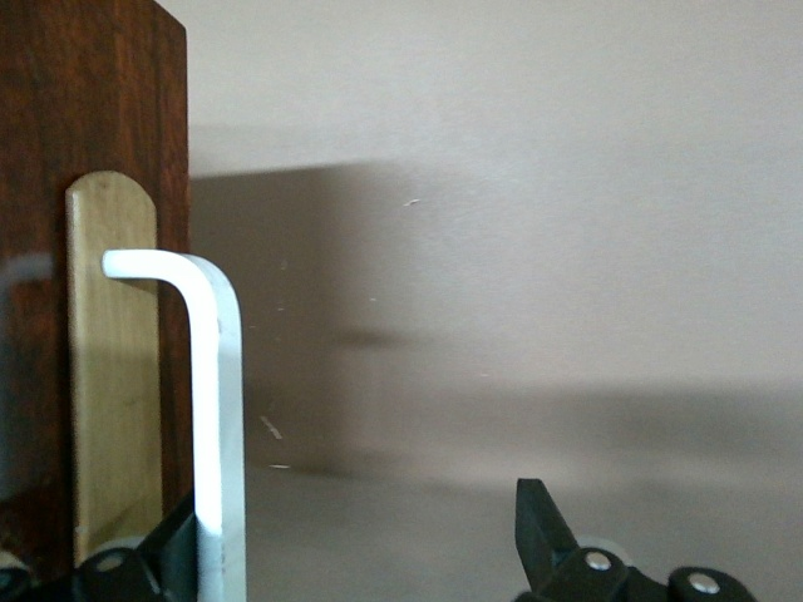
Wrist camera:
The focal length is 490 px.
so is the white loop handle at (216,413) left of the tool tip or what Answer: yes
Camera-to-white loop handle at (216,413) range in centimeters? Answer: around 11.9 centimetres
